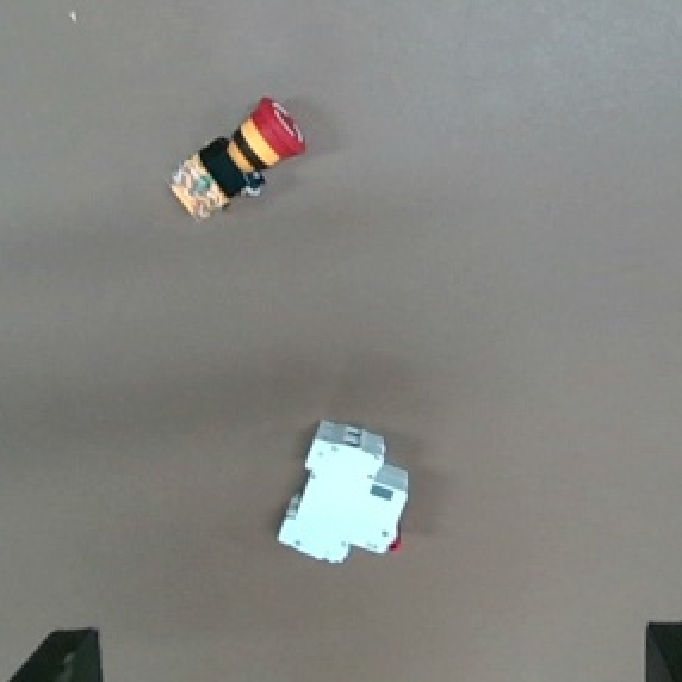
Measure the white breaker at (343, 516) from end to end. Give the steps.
Real size ≈ 8.4 cm
Endpoints: (327, 561), (374, 436)
Size in the image = √((374 - 327)² + (561 - 436)²) = 134 px
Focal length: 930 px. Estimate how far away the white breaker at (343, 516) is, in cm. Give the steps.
Distance from the camera = focal length × real size / size in the image = 930 × 8.4 / 134 = 58.3 cm
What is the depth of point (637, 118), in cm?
55.4
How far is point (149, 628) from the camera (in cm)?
62.5
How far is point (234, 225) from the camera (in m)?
0.57
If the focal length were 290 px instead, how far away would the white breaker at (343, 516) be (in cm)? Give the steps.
Distance from the camera = focal length × real size / size in the image = 290 × 8.4 / 134 = 18.2 cm
